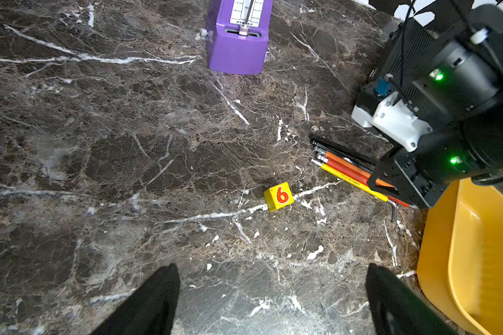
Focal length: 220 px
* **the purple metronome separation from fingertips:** 30.7 centimeters
